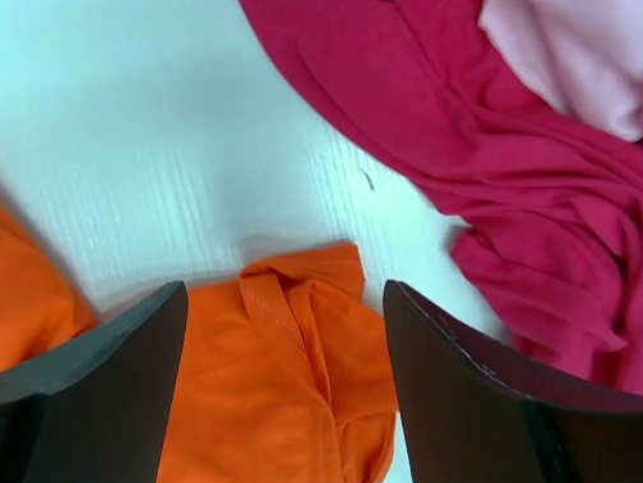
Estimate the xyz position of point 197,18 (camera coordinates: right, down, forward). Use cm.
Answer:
(-6.5, -11.6, 25.4)

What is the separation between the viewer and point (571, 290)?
26.6cm

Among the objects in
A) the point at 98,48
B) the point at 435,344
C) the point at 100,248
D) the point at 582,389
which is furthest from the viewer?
the point at 100,248

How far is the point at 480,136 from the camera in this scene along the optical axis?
254 millimetres

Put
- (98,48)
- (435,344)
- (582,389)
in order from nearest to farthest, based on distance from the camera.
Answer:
(582,389), (435,344), (98,48)

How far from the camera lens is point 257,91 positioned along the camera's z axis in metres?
0.266

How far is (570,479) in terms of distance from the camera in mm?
58

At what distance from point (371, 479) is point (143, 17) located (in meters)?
0.296

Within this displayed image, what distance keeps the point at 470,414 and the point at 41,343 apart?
244mm

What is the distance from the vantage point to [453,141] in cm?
26.1

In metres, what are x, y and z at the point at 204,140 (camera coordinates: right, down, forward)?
(-0.064, -0.055, 0.270)

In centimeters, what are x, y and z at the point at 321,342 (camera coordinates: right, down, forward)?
(0.0, 5.4, 27.3)

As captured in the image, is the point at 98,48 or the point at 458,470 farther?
the point at 98,48

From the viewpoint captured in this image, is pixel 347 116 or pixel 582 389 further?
pixel 347 116

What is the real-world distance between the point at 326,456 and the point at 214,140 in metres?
0.188

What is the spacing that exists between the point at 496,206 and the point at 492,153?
1.21 inches

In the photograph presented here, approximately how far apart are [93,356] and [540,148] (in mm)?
233

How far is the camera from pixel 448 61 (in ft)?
0.865

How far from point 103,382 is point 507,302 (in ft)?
0.799

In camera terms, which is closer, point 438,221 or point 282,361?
point 282,361

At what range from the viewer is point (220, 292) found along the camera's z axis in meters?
0.276

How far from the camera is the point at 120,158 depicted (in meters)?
0.267

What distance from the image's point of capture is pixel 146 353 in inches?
4.19
